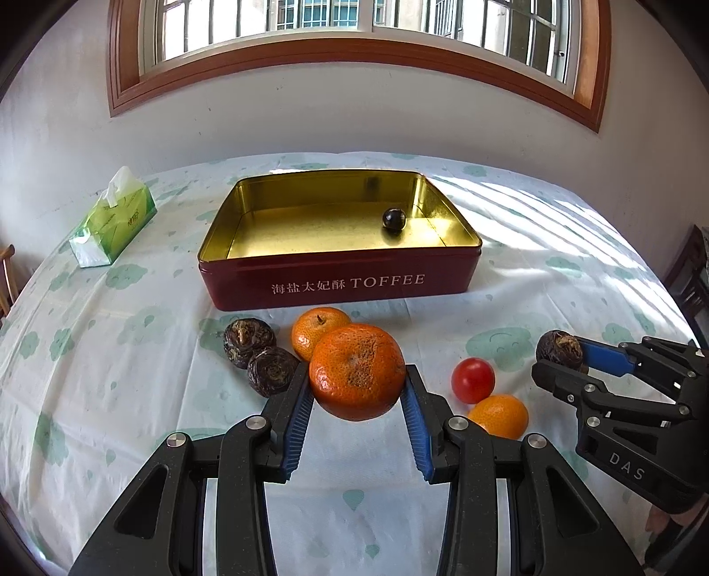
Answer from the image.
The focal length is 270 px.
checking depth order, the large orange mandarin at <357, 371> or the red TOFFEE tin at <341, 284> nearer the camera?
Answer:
large orange mandarin
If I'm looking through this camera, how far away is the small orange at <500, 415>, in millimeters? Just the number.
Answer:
129
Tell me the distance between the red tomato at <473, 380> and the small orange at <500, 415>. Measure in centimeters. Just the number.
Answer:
3.0
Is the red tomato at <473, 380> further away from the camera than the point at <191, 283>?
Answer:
No.
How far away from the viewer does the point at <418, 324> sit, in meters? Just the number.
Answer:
0.213
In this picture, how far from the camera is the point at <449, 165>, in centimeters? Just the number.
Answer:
50.8
